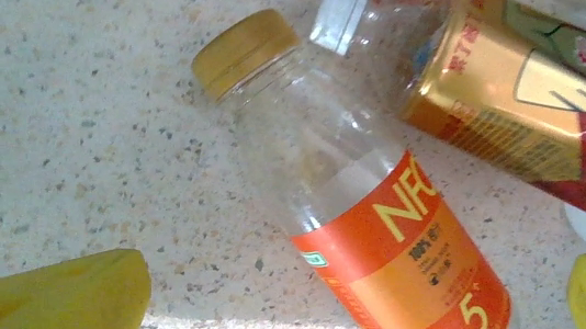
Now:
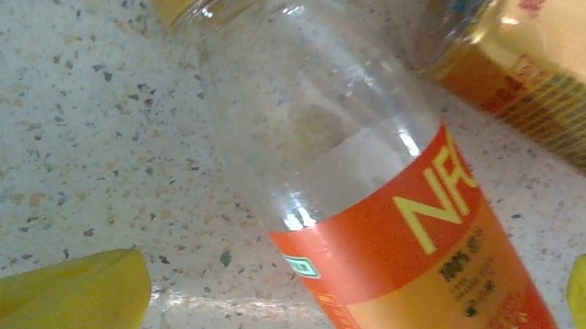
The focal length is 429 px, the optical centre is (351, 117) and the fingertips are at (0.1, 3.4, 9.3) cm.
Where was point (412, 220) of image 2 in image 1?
[386, 220]
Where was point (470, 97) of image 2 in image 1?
[429, 130]
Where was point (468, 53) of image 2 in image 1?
[420, 101]
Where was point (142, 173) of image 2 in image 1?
[196, 204]
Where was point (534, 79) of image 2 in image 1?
[468, 115]
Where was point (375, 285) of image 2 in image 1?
[366, 266]
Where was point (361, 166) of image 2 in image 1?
[350, 185]
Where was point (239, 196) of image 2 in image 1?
[266, 216]
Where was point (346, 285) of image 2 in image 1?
[346, 268]
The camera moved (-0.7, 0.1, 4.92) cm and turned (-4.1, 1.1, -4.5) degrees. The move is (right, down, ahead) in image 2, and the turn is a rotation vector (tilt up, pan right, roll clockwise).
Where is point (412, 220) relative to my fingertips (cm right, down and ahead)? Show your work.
Match in image 1: (386, 220)
Lens distortion: small
With the camera's turn undone = (386, 220) rotated by (4.1, -1.1, 4.5) degrees = (370, 190)
Disparity in x = 370 - 412 = -42 px
Pixels from centre = 370 - 351 = 19 px
Depth = (focal length × move right - pixels from centre × move ahead) / disparity = (429 × (-0.7) - 19 × 4.92) / (-42) = (-300.3 - 93.48) / (-42) = -393.78 / (-42) = 9.4 cm
Right of the camera = (x - centre x) × depth / focal length = (412 - 351) × 9.4 / 429 = 1.3 cm
Down from the camera = (y - centre y) × depth / focal length = (220 - 117) × 9.4 / 429 = 2.3 cm
From the fingertips = (right, down, depth) - fingertips = (1.3, 2.3, 9.4) - (0.1, 3.4, 9.3) = (1.2, -1.1, 0.1) cm
Is that point where the fingertips would close? maybe
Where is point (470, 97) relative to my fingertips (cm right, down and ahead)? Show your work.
Match in image 1: (429, 130)
Lens distortion: small
With the camera's turn undone = (429, 130) rotated by (4.1, -1.1, 4.5) degrees = (420, 105)
Disparity in x = 420 - 470 = -50 px
Pixels from centre = 420 - 351 = 69 px
Depth = (focal length × move right - pixels from centre × move ahead) / disparity = (429 × (-0.7) - 69 × 4.92) / (-50) = (-300.3 - 339.48) / (-50) = -639.78 / (-50) = 12.8 cm
Right of the camera = (x - centre x) × depth / focal length = (470 - 351) × 12.8 / 429 = 3.6 cm
Down from the camera = (y - centre y) × depth / focal length = (97 - 117) × 12.8 / 429 = -0.6 cm
From the fingertips = (right, down, depth) - fingertips = (3.6, -0.6, 12.8) - (0.1, 3.4, 9.3) = (3.5, -4.0, 3.5) cm
Is that point where the fingertips would close? no
